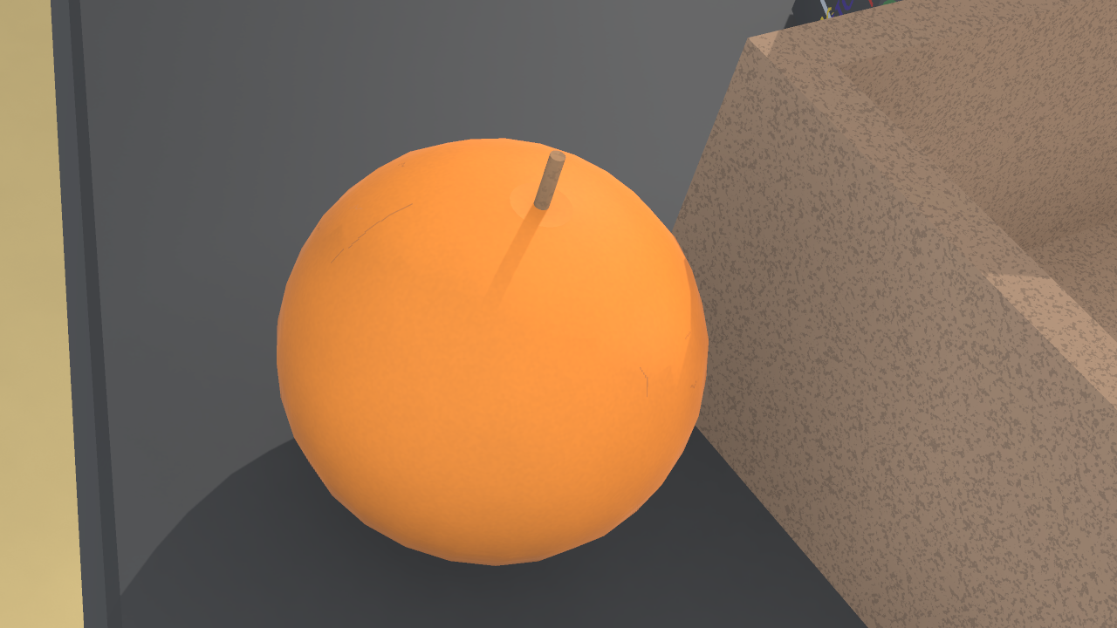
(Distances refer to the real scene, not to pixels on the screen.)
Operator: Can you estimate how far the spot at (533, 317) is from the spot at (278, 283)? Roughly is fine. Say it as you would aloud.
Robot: Nine centimetres.
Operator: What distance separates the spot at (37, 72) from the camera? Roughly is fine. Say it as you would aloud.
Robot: One hundred thirty-nine centimetres.
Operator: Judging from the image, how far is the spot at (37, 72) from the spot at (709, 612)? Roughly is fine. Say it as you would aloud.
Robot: One hundred eight centimetres.
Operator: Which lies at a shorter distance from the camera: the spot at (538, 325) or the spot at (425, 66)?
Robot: The spot at (538, 325).
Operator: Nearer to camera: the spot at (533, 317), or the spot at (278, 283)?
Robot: The spot at (533, 317).
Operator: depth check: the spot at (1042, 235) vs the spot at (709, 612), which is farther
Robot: The spot at (1042, 235).
